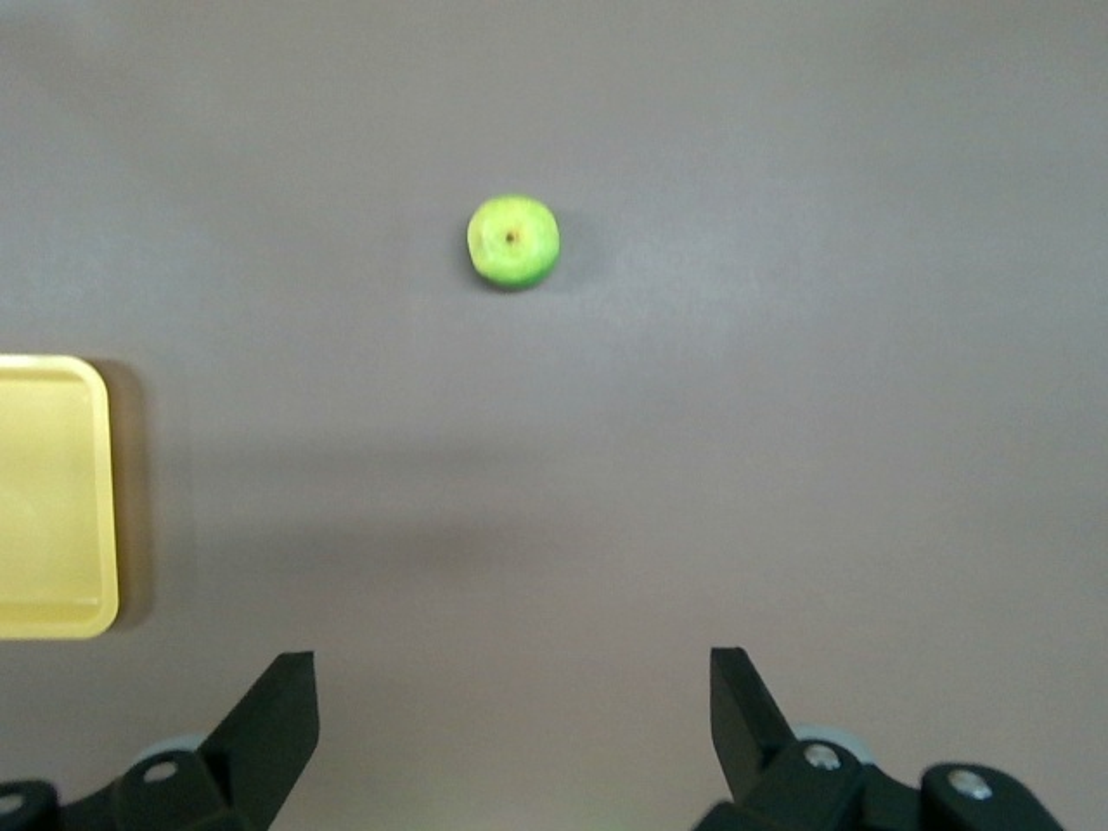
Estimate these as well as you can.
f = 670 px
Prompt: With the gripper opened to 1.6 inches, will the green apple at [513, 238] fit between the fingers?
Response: No.

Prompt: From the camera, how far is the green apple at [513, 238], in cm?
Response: About 56.1 centimeters.

